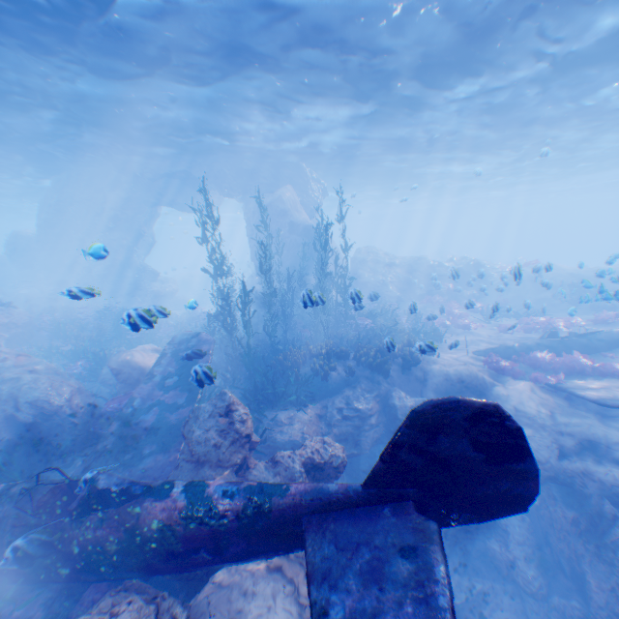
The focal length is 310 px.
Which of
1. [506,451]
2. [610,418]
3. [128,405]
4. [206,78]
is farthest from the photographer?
[206,78]

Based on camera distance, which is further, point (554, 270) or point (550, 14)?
point (554, 270)

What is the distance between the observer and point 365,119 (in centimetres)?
1816

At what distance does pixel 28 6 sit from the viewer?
905cm

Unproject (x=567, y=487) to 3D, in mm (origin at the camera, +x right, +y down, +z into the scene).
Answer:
(7398, 5121, 8883)

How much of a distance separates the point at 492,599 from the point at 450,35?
1939cm

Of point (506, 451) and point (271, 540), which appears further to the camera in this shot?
point (271, 540)

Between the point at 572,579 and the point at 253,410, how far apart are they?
1041 cm

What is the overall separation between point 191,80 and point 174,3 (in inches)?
169

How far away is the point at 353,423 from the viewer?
1045cm

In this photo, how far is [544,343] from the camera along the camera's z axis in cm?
1415

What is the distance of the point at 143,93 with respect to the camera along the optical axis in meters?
14.1

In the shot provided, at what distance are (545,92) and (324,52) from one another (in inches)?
484

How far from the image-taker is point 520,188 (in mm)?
44562

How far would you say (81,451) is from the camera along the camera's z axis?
29.7 ft

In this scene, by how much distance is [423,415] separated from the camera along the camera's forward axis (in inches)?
139

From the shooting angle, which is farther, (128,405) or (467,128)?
(467,128)

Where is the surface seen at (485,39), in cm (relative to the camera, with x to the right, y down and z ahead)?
(653, -1005, 1151)

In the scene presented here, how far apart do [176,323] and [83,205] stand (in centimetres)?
1532

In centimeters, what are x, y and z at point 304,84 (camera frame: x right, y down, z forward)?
(-24, -1020, 1404)

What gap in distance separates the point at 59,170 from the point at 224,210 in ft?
92.8

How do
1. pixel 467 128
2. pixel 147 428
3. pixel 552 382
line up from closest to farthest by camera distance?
1. pixel 147 428
2. pixel 552 382
3. pixel 467 128

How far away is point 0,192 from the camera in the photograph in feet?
105
